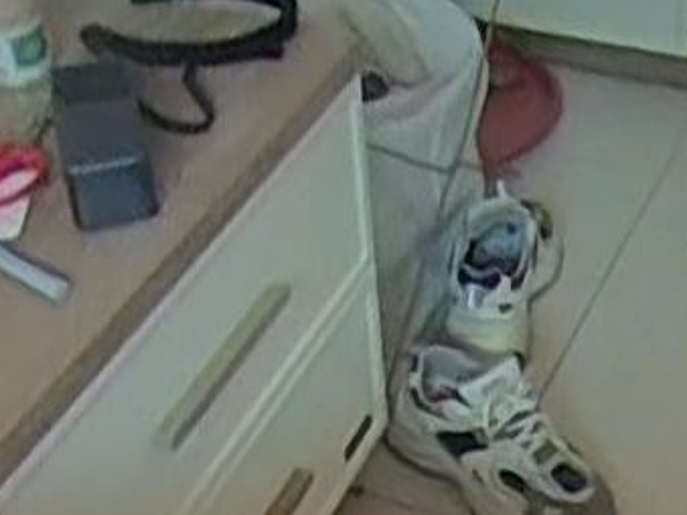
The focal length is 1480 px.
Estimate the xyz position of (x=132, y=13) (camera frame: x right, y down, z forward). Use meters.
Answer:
(-0.163, -0.190, 1.160)

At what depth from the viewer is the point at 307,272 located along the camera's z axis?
1.097m

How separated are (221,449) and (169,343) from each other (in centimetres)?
13.4

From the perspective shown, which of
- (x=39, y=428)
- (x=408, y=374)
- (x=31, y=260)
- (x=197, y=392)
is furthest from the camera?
(x=408, y=374)

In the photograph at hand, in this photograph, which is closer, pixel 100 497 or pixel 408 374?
pixel 100 497

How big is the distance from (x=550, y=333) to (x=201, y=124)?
717 mm

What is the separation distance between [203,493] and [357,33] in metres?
0.615

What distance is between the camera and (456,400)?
1.293 metres

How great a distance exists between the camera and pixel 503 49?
172.6 cm

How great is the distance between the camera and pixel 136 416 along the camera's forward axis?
965 millimetres

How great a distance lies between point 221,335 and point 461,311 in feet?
1.423

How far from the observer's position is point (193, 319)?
99.8cm

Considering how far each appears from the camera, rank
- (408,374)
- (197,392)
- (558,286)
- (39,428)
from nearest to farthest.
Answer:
(39,428), (197,392), (408,374), (558,286)

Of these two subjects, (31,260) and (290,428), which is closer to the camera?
(31,260)

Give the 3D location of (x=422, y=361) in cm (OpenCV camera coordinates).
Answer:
(7.2, 9.5, 135.2)

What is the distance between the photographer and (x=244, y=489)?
3.661ft

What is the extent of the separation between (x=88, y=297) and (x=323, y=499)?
404 mm

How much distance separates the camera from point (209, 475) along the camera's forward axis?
106.8 centimetres

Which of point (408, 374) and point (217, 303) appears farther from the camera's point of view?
point (408, 374)

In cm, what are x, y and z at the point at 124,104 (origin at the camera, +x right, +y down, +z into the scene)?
(-13.9, -9.7, 95.1)

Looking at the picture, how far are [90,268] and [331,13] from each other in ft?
2.274

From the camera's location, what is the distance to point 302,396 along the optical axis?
1.164 m

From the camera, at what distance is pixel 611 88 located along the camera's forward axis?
70.02 inches
